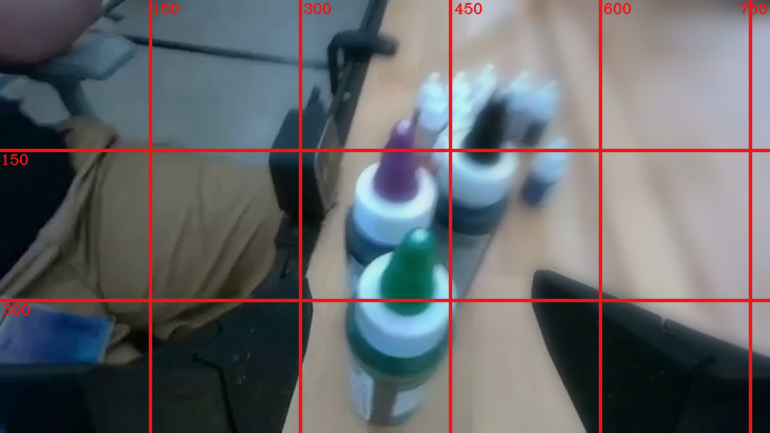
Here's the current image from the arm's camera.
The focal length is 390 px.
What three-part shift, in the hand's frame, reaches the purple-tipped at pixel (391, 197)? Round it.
1 centimetre left / 2 centimetres up / 2 centimetres forward.
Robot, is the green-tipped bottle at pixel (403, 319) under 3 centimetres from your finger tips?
Yep.
